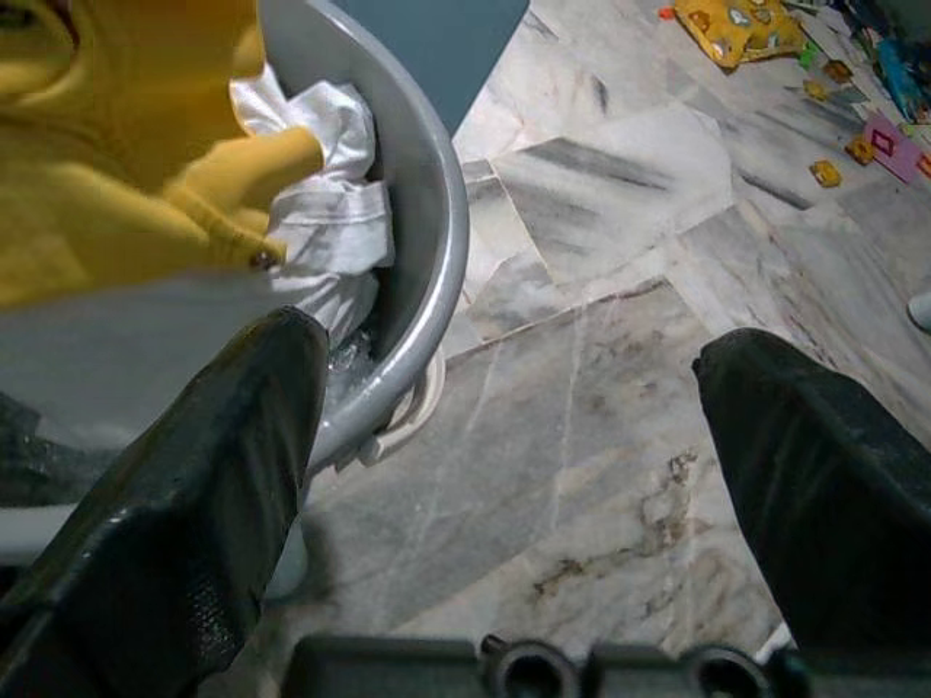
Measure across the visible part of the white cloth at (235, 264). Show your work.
Physical size ≈ 23.5 cm
Endpoints: (55, 441), (373, 129)
Apparent size = √((373 - 55)² + (441 - 129)²) = 445 px
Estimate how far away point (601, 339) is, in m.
1.03
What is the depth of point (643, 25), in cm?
147.0
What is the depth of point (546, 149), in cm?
118.1
